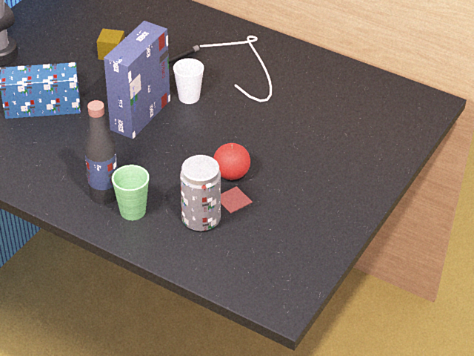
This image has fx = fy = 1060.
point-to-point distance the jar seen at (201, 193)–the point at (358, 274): 1.13 m
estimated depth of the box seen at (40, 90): 2.27 m
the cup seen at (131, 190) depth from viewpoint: 2.02 m
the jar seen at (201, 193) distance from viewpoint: 2.00 m
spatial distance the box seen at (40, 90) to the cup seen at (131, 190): 0.39 m
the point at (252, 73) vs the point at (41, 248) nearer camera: the point at (252, 73)
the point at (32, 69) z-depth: 2.29 m
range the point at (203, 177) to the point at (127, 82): 0.31 m
